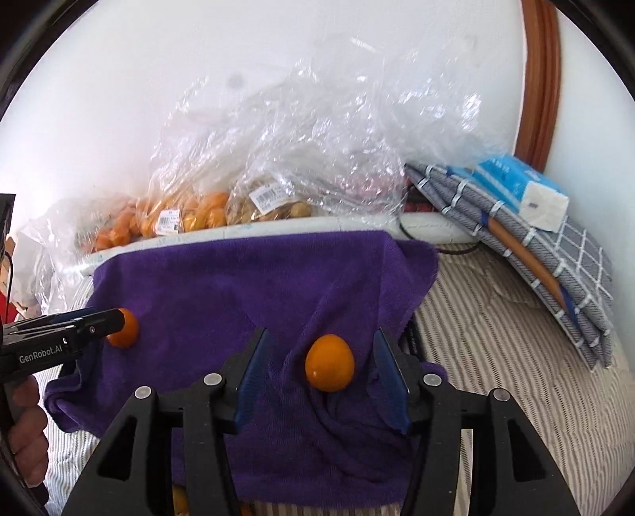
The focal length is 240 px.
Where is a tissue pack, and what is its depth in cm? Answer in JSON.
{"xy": [520, 190], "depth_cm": 20.5}
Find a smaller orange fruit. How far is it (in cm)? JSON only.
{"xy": [330, 362], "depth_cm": 14.1}
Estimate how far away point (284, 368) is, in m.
0.16
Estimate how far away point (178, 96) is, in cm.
25.1
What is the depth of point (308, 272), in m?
0.23
